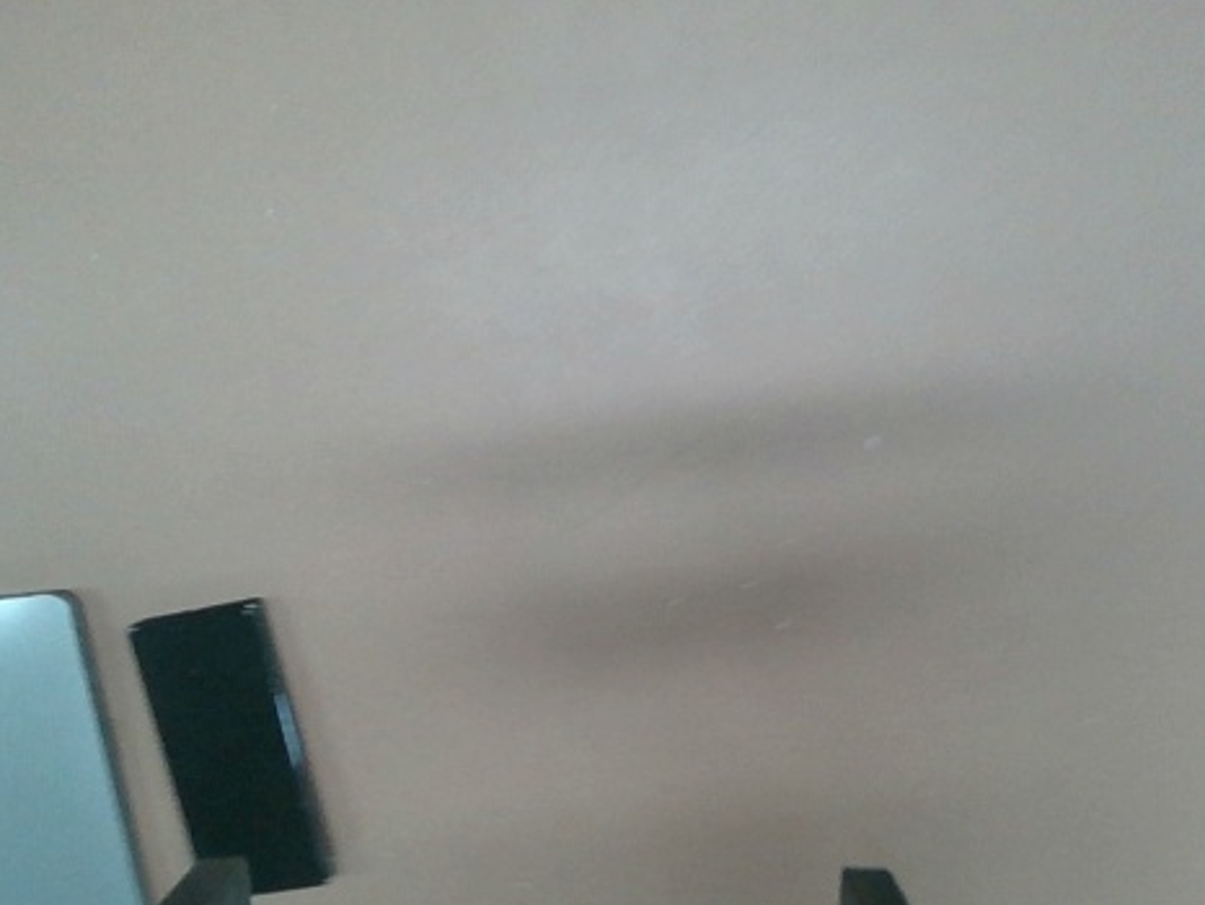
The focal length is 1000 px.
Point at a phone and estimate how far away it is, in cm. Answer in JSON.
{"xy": [215, 689], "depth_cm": 51.8}
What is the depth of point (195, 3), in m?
0.46
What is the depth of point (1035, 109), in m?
0.45
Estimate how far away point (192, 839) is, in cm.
53.6
